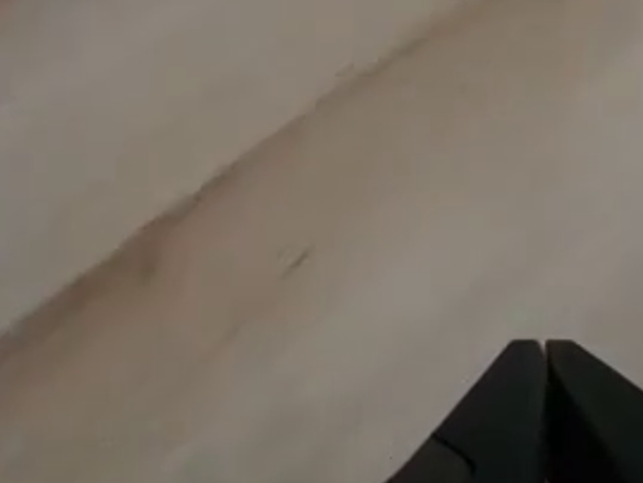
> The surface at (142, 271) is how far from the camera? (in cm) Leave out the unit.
20.3
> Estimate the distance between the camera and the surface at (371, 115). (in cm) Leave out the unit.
22.3
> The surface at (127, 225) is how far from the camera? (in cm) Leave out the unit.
20.6
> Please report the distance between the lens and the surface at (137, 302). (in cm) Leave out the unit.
20.1
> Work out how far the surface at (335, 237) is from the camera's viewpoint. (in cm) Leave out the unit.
21.1
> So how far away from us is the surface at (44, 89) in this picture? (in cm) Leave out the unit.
21.4
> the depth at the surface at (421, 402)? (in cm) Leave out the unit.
20.1
